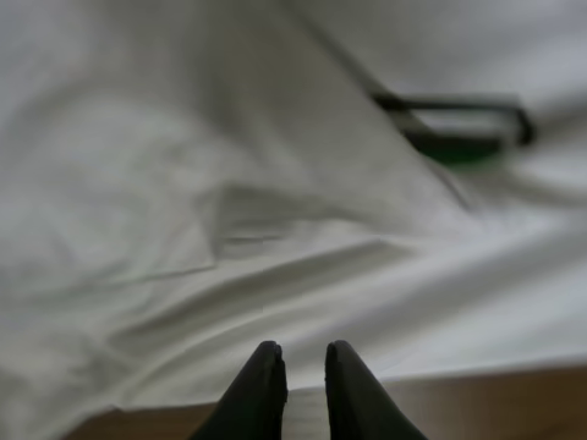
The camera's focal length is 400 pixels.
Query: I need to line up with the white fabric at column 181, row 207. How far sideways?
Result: Estimate: 4.6 cm left.
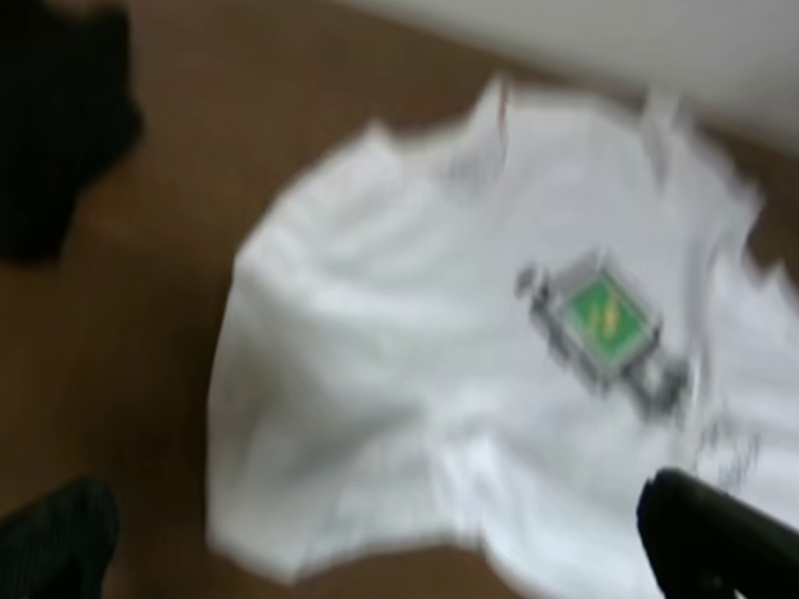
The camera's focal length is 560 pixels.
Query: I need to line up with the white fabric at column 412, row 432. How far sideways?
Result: Estimate: 1.9 cm right.
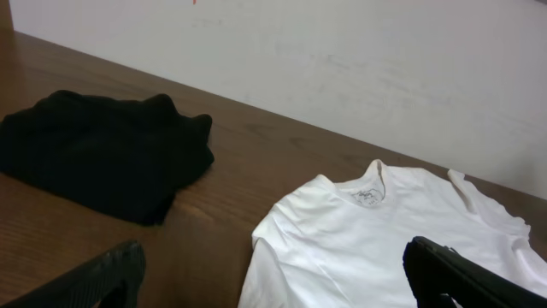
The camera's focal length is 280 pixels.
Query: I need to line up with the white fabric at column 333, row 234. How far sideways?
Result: Estimate: 7.3 cm right.
